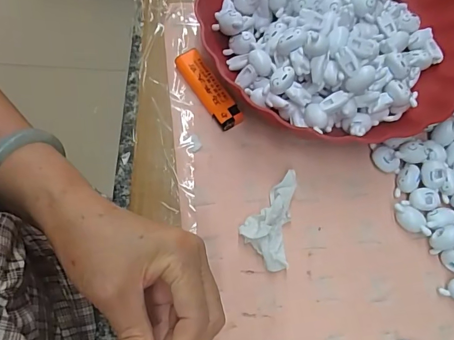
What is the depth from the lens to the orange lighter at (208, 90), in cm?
34.1
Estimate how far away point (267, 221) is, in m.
0.299
